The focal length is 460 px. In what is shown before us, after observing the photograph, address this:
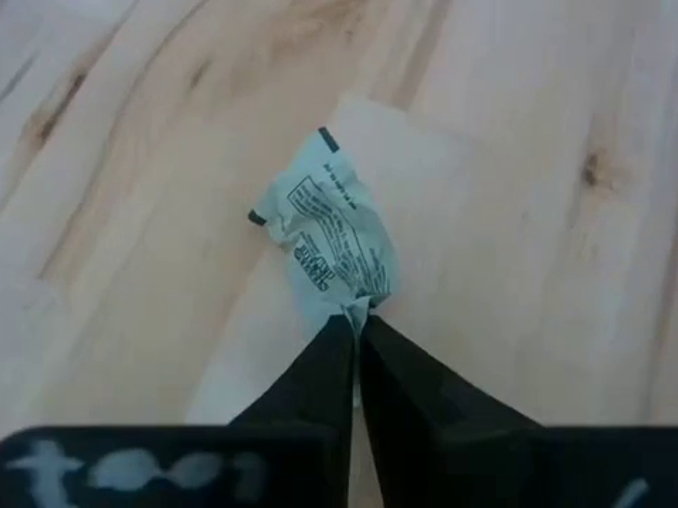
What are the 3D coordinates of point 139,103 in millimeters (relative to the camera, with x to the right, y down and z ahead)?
(-60, -45, 133)

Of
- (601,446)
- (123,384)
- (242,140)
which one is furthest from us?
(242,140)

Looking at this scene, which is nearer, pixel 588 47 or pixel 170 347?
pixel 170 347

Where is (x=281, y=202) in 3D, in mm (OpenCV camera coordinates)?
(-14, -13, 112)

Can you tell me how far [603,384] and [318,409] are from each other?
3.02 inches

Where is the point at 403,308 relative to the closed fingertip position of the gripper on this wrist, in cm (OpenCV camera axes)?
(1.0, -0.7, 0.2)

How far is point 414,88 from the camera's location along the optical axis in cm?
13.4

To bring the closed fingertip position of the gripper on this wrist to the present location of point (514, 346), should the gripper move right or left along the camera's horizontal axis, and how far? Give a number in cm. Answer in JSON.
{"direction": "right", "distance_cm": 3.6}

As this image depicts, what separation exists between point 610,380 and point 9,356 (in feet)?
0.472

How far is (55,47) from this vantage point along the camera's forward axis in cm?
14.1

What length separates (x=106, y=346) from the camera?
109 millimetres

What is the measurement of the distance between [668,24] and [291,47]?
113 millimetres

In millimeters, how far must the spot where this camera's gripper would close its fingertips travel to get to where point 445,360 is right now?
20

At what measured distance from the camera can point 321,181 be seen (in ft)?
0.361

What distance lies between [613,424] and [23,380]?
0.452ft

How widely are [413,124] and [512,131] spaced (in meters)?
0.027

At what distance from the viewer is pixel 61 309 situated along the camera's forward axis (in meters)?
0.112

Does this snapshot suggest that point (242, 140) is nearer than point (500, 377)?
No

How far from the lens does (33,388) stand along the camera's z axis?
106 millimetres

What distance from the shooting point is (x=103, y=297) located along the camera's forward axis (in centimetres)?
11.3

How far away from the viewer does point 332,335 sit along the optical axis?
0.094m

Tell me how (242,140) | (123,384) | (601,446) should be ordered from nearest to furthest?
(601,446)
(123,384)
(242,140)

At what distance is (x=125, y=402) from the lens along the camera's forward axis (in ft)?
0.342

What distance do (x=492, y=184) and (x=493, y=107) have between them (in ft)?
0.080

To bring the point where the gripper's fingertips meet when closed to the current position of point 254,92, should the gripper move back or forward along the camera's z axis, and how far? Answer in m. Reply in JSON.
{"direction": "forward", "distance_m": 0.024}

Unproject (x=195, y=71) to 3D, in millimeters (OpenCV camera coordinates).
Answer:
(-44, -56, 137)

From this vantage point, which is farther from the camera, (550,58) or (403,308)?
(550,58)
